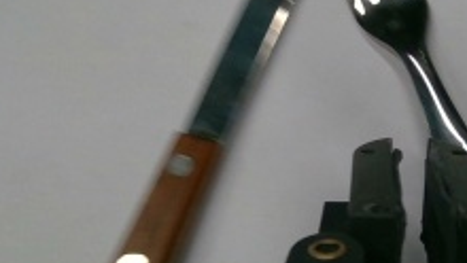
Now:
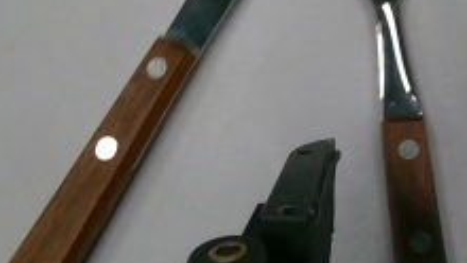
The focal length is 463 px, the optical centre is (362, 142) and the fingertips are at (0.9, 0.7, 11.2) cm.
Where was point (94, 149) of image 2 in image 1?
out of view
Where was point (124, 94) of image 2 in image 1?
[147, 202]
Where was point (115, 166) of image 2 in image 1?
out of view
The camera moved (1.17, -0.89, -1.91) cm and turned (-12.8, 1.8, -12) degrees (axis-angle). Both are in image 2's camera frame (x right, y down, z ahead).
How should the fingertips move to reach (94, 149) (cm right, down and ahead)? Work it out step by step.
Match in image 1: out of view, so can't triangulate
Depth by eye ≈ 13.0 cm
Right of the camera = (x − centre x) × depth ÷ focal length = (94 − 362) × 13.0 ÷ 463 = -7.5 cm
Down from the camera = (y − centre y) × depth ÷ focal length = (149 − 142) × 13.0 ÷ 463 = 0.2 cm
From the fingertips = (right, down, depth) − fingertips = (-7.5, 0.2, 13.0) − (0.9, 0.7, 11.2) = (-8.4, -0.5, 1.8) cm
Between the fingers? no
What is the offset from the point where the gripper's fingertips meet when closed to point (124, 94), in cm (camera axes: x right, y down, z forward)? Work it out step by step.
Match in image 1: (147, 202)
Lens distortion: small
Corrected for the turn = (147, 202) rotated by (12.8, -1.8, 12) degrees = (130, 50)
Shift in y = 50 − 94 = -44 px
Pixels from centre = 50 − 142 = -92 px
Depth = (focal length × move down − pixels from centre × move ahead) ÷ shift = (463 × (-0.89) − (-92) × (-1.91)) ÷ (-44) = (-412.07 − 175.72) ÷ (-44) = -587.79 ÷ (-44) = 13.4 cm
Right of the camera = (x − centre x) × depth ÷ focal length = (124 − 362) × 13.4 ÷ 463 = -6.9 cm
Down from the camera = (y − centre y) × depth ÷ focal length = (94 − 142) × 13.4 ÷ 463 = -1.4 cm
From the fingertips = (right, down, depth) − fingertips = (-6.9, -1.4, 13.4) − (0.9, 0.7, 11.2) = (-7.8, -2.1, 2.2) cm
Between the fingers? no
